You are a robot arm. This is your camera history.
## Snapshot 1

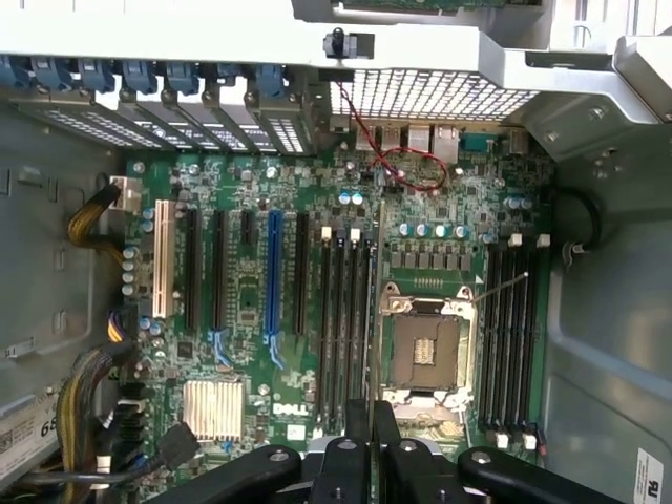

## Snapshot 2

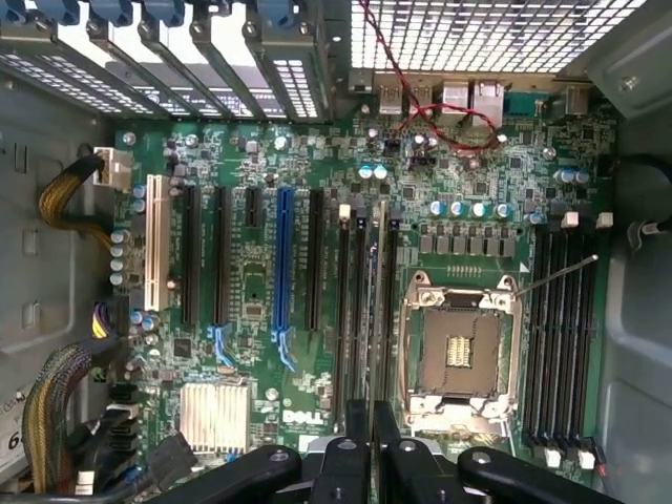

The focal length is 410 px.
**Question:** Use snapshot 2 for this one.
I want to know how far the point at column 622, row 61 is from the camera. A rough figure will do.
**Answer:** 7 inches

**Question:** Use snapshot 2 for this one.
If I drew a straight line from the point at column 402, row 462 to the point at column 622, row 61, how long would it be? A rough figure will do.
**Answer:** 8 inches

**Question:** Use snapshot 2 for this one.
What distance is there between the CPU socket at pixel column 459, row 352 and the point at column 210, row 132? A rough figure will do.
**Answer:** 9 inches

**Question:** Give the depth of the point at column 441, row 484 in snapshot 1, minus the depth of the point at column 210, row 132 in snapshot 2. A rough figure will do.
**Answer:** -7 inches

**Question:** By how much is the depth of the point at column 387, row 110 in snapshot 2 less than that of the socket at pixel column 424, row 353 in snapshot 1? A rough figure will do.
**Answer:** 3 inches

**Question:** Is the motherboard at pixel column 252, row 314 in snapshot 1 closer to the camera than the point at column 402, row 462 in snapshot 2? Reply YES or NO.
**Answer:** NO

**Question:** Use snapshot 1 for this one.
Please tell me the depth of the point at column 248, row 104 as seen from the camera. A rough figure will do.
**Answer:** 8 inches

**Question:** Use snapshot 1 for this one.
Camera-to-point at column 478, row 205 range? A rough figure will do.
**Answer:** 12 inches

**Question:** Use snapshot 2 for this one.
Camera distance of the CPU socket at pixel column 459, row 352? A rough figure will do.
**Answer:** 11 inches

